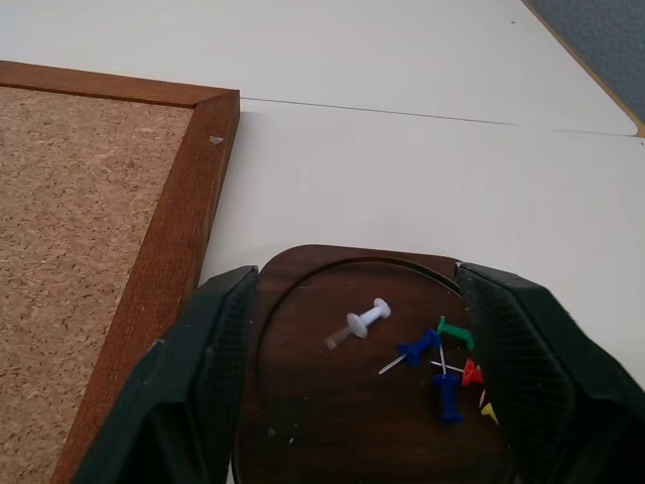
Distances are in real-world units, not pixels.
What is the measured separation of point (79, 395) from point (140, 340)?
0.020 metres

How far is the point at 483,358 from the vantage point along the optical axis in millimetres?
88

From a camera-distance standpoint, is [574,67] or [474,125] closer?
[474,125]

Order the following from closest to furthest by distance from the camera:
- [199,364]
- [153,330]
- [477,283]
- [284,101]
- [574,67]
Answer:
[199,364] < [477,283] < [153,330] < [284,101] < [574,67]

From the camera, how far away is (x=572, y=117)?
0.269 metres

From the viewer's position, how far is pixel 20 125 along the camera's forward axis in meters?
0.167

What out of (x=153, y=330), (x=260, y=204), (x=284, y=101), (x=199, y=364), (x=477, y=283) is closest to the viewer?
(x=199, y=364)

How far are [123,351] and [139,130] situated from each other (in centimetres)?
10.5

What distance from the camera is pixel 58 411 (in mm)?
102

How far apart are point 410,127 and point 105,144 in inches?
6.32

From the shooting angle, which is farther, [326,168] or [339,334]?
[326,168]

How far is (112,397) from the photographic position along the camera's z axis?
0.103 metres

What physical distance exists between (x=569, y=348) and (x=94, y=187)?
158 millimetres

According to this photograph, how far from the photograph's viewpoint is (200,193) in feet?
0.500

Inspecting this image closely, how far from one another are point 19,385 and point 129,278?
3.9cm

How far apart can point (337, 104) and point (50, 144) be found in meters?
0.148

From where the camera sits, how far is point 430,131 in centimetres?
23.2

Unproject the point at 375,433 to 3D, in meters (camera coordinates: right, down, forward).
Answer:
(0.017, 0.055, 0.114)

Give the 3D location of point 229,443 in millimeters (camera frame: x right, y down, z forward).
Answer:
(-17, 38, 75)

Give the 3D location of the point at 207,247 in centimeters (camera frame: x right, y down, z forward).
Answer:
(-4.3, 0.2, 15.4)

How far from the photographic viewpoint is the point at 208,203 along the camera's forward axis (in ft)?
0.493

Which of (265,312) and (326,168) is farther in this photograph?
(326,168)

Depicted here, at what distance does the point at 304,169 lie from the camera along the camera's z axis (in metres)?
0.193
